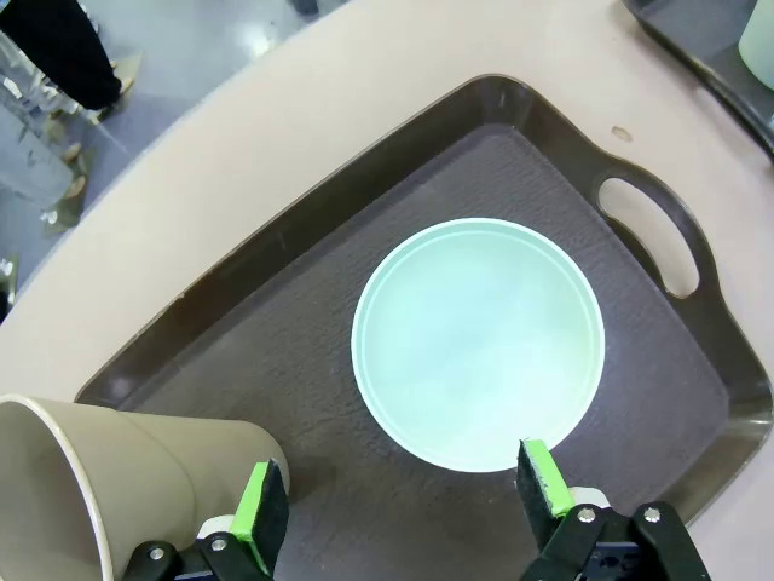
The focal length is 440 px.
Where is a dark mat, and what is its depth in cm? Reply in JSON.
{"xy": [301, 351], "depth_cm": 25.8}
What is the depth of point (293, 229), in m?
0.260
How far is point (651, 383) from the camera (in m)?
0.221
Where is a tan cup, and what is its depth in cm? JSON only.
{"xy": [110, 484], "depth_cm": 9.8}
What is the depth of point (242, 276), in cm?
26.2
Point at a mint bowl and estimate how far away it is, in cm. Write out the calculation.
Position in the image: (479, 344)
Endpoints: (366, 402), (589, 284)
Size in pixels = √((589 − 366)² + (402 − 284)²) = 252 px
Actual size ≈ 11.3 cm
Distance = focal length × actual size / size in pixels = 440 × 11.3 / 252 = 19.7 cm
